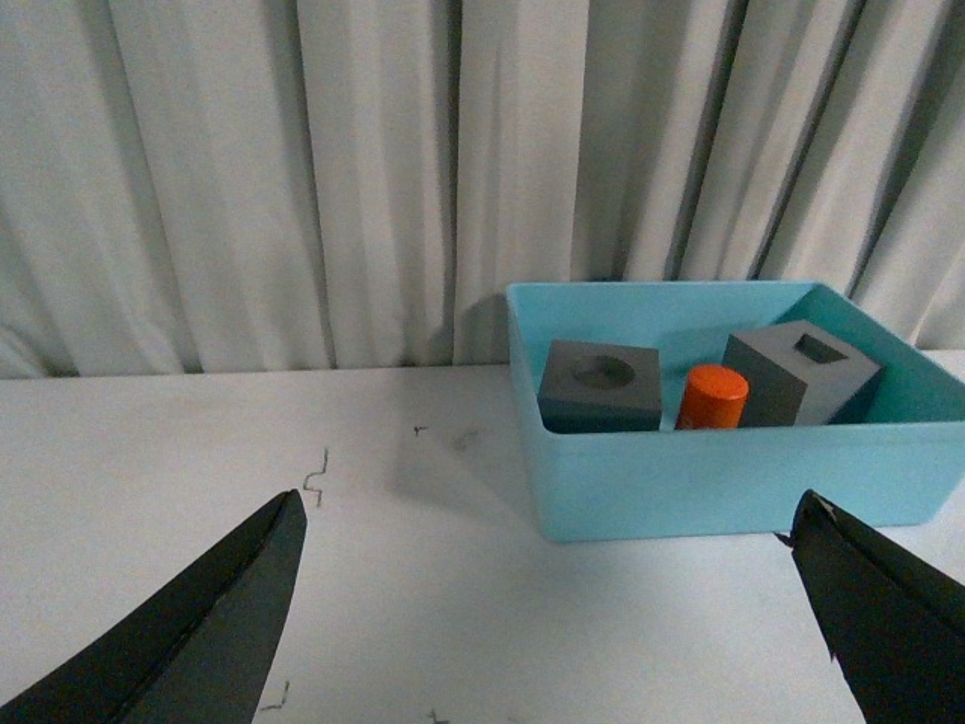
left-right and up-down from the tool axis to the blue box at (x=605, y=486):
Right by 2.9 in, down by 7.7 in.
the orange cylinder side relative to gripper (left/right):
Right.
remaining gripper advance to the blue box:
9.1 in.
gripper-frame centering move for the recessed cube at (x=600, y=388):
Right by 3.3 in, down by 6.9 in.
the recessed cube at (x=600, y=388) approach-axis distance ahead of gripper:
12.6 in.
